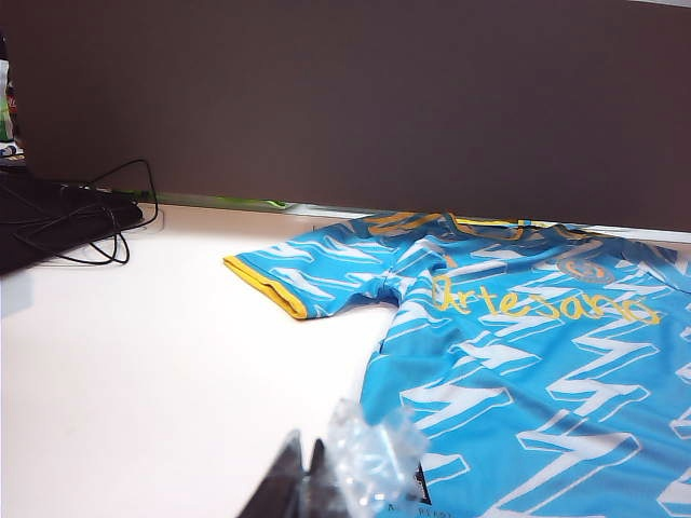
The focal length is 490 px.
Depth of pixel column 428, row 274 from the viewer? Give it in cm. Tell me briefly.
58.9 cm, roughly.

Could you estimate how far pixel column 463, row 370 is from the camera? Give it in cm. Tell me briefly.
Roughly 41.8 cm.

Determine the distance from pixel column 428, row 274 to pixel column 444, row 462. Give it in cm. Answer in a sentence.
I'd say 28.8 cm.

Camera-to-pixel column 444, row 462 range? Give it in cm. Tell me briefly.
Somewhere near 32.8 cm.

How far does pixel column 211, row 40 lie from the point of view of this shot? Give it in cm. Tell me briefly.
Around 63.5 cm.

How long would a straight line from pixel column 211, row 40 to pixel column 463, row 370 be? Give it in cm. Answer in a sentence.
The distance is about 51.7 cm.

